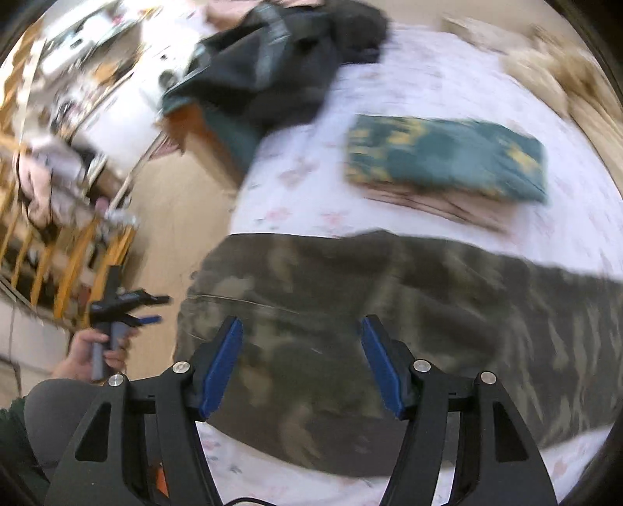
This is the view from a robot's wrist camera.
Q1. Where in the image can you see a folded teal-and-yellow garment?
A1. [448, 160]

Q2. What depth would a depth sensor at the camera report for the surface at [215, 227]? I need it in cm. Round it.
A2. 109 cm

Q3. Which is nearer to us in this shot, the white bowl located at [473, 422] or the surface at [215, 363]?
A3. I'd need a view that shows the white bowl, and this one doesn't.

Q4. The surface at [391, 213] or the surface at [115, 234]: which one is farther away from the camera?
A4. The surface at [115, 234]

